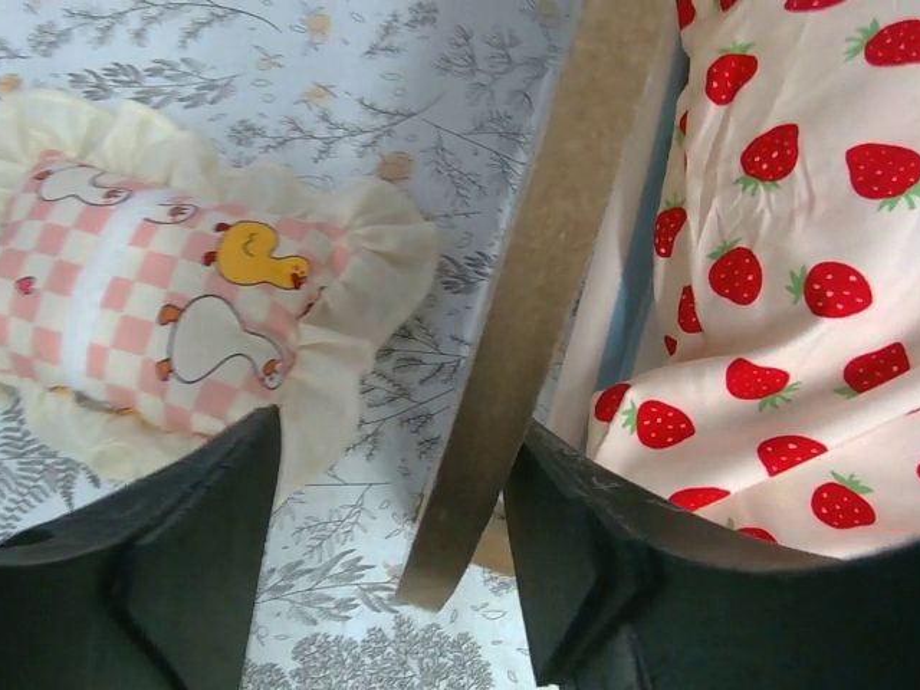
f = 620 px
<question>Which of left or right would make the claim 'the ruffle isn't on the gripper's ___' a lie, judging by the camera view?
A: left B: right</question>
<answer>A</answer>
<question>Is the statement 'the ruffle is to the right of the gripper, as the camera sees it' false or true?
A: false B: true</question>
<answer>A</answer>
